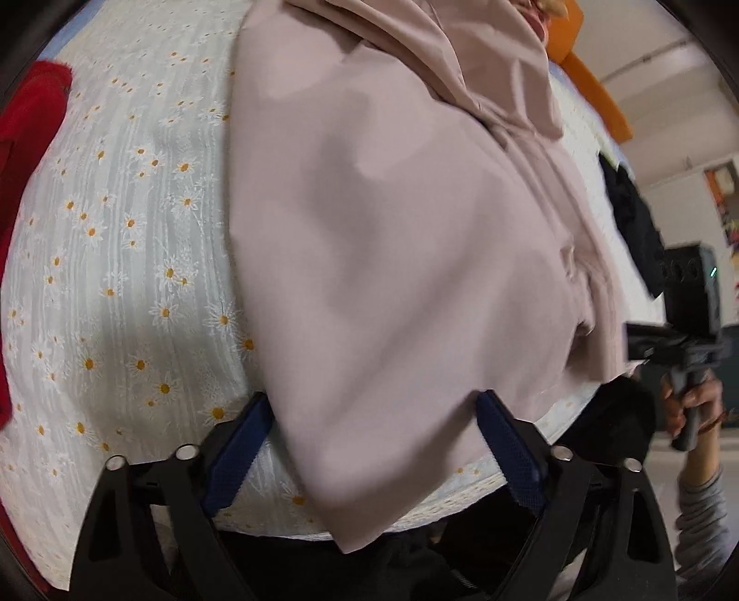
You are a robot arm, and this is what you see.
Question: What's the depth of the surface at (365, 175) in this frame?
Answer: 0.115m or so.

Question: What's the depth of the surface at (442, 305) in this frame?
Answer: 0.124m or so.

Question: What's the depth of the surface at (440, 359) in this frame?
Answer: 0.122m or so.

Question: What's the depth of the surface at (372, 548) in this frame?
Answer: 0.142m or so.

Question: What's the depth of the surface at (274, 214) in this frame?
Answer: 0.117m or so.

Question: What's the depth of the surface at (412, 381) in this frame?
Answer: 0.119m or so.

